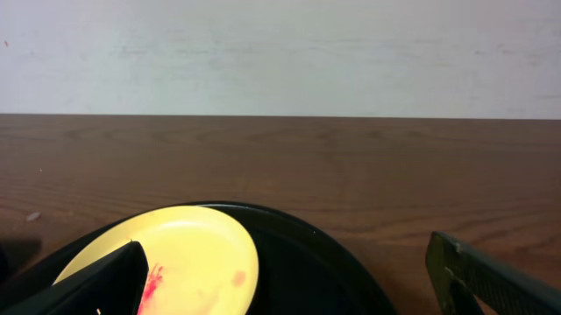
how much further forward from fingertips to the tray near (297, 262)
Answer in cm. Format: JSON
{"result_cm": 15}
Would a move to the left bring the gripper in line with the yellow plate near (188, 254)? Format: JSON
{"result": true}
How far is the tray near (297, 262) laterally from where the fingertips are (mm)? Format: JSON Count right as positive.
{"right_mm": 19}
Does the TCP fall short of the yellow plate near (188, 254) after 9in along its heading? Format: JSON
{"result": false}
